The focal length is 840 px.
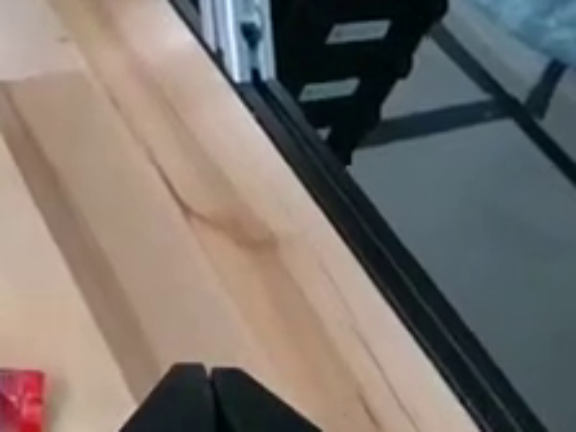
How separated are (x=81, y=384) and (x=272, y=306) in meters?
0.07

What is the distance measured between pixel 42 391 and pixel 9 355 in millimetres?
15

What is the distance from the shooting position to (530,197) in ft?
6.07

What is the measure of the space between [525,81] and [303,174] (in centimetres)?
199.1

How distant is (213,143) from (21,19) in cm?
8.7

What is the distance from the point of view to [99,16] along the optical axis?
1.053ft

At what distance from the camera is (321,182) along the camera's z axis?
0.30m

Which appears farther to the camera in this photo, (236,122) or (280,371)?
(236,122)

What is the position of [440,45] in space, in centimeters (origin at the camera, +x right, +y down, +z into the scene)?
(35.9, -41.3, 216.6)

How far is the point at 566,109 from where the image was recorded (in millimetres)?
2162

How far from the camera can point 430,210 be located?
1.70 meters

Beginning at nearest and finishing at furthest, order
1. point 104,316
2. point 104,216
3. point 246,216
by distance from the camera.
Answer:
point 104,316, point 104,216, point 246,216

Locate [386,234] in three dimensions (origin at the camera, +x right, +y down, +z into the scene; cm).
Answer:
(3.2, 0.7, 29.6)

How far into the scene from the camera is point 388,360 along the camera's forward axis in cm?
25.8

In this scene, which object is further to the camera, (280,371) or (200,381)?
(280,371)

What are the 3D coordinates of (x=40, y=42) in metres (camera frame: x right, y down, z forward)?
(-0.090, -0.063, 0.297)

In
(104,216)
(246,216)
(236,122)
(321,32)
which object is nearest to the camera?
(104,216)

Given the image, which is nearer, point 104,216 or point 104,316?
point 104,316

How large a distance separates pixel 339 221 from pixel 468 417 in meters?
0.08

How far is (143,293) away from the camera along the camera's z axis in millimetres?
239

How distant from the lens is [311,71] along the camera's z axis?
1.650 feet

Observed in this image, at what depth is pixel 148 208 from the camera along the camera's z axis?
0.26 metres

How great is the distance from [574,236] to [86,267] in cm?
170.0
